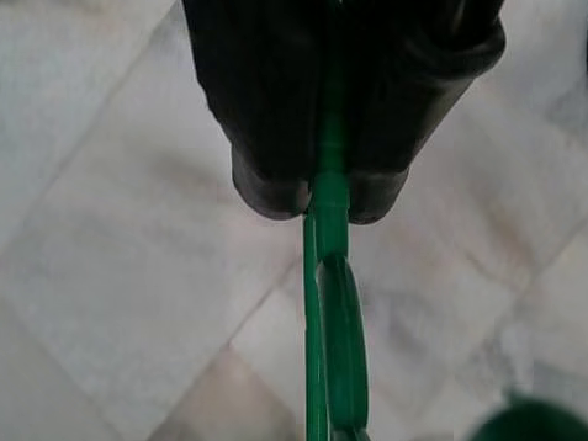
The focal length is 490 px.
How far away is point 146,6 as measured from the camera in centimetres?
62.5

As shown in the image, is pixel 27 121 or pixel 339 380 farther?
pixel 27 121

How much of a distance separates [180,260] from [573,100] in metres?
0.545

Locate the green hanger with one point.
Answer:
(328, 319)

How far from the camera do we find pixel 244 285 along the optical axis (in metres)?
0.668

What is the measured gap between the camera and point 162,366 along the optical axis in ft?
2.267

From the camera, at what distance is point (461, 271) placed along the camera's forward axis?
25.76 inches

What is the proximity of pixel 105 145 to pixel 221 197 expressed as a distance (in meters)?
0.166

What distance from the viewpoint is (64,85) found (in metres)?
0.644

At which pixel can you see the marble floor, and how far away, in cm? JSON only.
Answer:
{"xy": [86, 272], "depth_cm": 67.7}

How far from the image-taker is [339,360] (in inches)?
2.65

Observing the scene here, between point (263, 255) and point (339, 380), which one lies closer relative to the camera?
point (339, 380)

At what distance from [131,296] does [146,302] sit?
22 mm

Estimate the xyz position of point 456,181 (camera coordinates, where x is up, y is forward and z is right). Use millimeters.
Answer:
(49, 637, 210)

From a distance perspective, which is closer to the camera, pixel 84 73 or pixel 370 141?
pixel 370 141

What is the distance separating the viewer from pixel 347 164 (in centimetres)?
7.6

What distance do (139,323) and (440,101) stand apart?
2.235 feet

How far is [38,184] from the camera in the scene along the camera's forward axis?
2.179ft

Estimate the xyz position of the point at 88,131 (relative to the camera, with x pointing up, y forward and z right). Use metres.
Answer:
(0.116, 0.651, -0.269)
